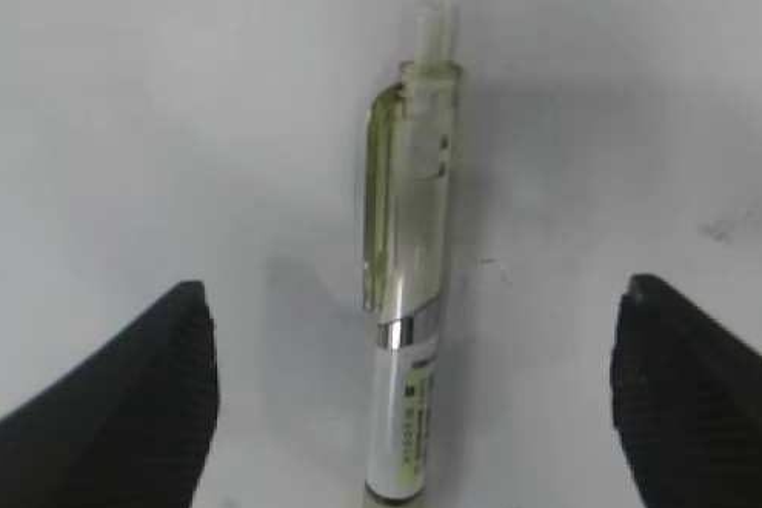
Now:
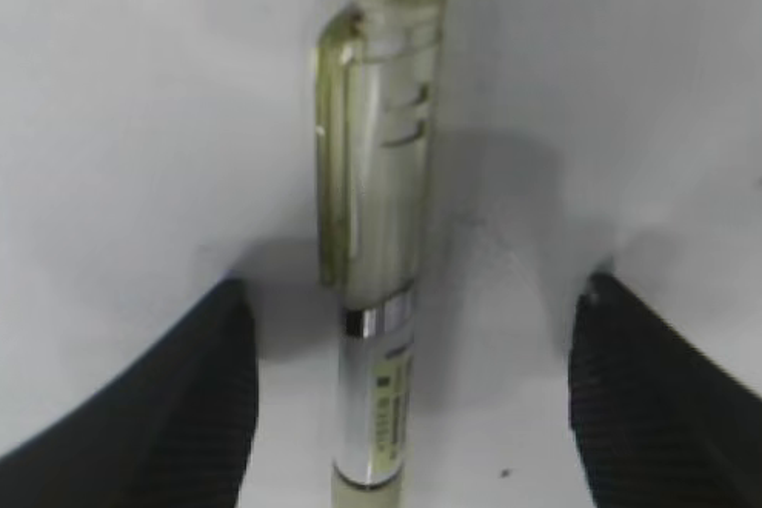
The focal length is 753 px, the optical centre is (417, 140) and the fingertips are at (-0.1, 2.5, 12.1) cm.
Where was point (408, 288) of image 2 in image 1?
[432, 302]
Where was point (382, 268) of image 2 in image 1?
[411, 283]
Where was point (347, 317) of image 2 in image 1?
[380, 332]
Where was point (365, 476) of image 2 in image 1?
[391, 490]
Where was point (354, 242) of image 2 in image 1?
[391, 264]
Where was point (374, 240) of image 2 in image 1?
[406, 258]
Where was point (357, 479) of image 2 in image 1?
[384, 493]
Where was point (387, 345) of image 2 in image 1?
[414, 356]
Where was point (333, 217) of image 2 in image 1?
[376, 249]
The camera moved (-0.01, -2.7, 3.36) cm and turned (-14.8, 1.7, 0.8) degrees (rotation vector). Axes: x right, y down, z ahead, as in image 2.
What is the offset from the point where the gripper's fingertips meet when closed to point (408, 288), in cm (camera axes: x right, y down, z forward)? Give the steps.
In image 1: (432, 302)
Lens distortion: small
With the camera's turn undone = (432, 302) rotated by (14.8, -1.7, -0.8) degrees = (410, 105)
Disparity in y = 105 - 288 = -183 px
Pixels from centre = 105 - 140 = -35 px
Depth = (focal length * move down - pixels from centre * move ahead) / disparity = (753 * (-2.7) - (-35) * 3.36) / (-183) = (-2033.1 - (-117.6)) / (-183) = -1915.5 / (-183) = 10.5 cm
Right of the camera = (x - centre x) * depth / focal length = (408 - 417) * 10.5 / 753 = -0.1 cm
Down from the camera = (y - centre y) * depth / focal length = (288 - 140) * 10.5 / 753 = 2.1 cm
From the fingertips = (right, down, depth) - fingertips = (-0.1, 2.1, 10.5) - (-0.1, 2.5, 12.1) = (0.0, -0.4, -1.6) cm
Would the fingertips close on that exact spot? maybe
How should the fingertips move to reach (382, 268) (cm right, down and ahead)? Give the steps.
In image 1: (411, 283)
Lens distortion: small
With the camera's turn undone = (411, 283) rotated by (14.8, -1.7, -0.8) degrees = (389, 87)
Disparity in y = 87 - 268 = -181 px
Pixels from centre = 87 - 140 = -53 px
Depth = (focal length * move down - pixels from centre * move ahead) / disparity = (753 * (-2.7) - (-53) * 3.36) / (-181) = (-2033.1 - (-178.08)) / (-181) = -1855.02 / (-181) = 10.2 cm
Right of the camera = (x - centre x) * depth / focal length = (382 - 417) * 10.2 / 753 = -0.5 cm
Down from the camera = (y - centre y) * depth / focal length = (268 - 140) * 10.2 / 753 = 1.7 cm
From the fingertips = (right, down, depth) - fingertips = (-0.5, 1.7, 10.2) - (-0.1, 2.5, 12.1) = (-0.4, -0.8, -1.9) cm
Would the fingertips close on that exact spot? maybe
